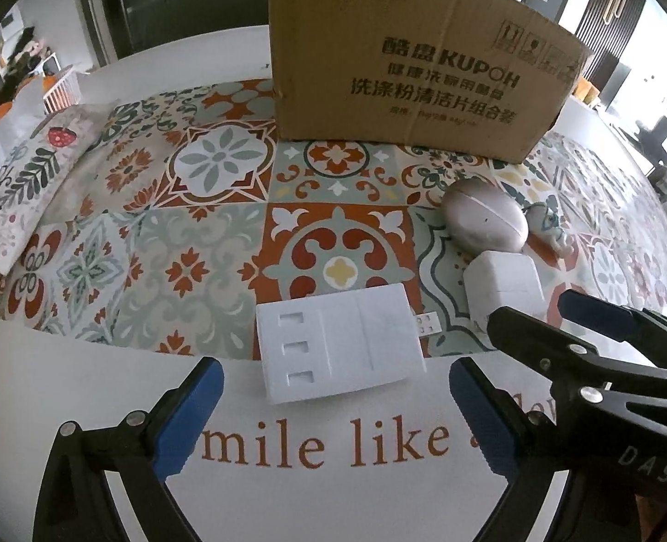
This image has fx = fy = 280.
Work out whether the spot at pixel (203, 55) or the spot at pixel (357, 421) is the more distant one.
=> the spot at pixel (203, 55)
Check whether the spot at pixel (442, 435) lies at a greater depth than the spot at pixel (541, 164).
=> nope
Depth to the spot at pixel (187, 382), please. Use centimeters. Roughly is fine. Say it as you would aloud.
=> nine centimetres
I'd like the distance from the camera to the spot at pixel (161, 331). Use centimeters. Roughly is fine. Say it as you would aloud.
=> fourteen centimetres
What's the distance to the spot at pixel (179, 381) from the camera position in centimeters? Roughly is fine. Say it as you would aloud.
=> thirteen centimetres
